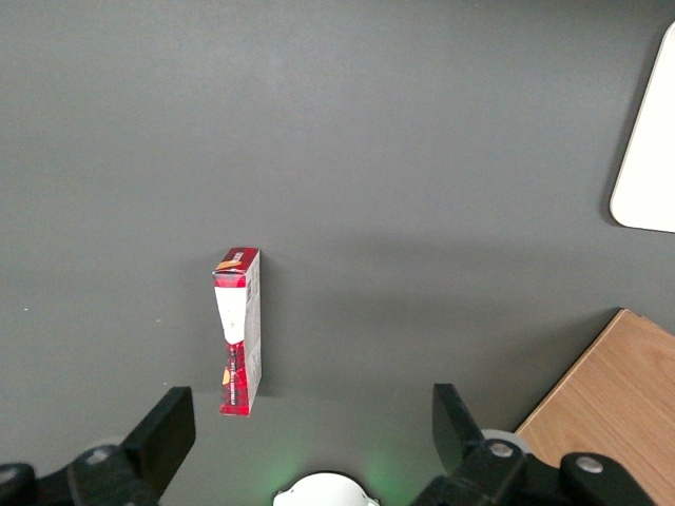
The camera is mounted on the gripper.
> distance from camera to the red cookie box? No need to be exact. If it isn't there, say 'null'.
0.52 meters
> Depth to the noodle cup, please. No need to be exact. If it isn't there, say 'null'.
null
